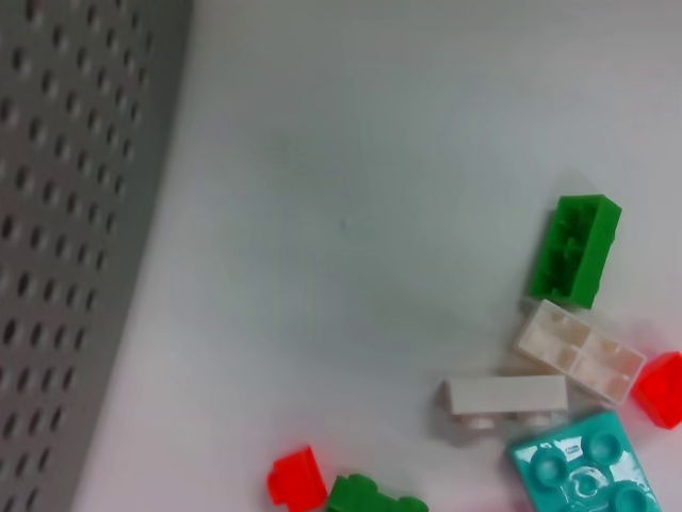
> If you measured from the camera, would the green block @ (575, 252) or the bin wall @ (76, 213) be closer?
The bin wall
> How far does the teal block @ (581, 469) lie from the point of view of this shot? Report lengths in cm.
18.0 cm
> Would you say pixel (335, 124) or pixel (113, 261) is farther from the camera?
Pixel (335, 124)
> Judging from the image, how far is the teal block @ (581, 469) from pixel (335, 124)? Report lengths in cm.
12.5 cm
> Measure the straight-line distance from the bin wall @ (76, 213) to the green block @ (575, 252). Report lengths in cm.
13.4 cm
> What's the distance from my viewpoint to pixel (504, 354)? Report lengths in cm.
19.4 cm
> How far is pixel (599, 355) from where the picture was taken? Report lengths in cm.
18.3 cm
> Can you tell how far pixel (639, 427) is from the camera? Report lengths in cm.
18.7 cm
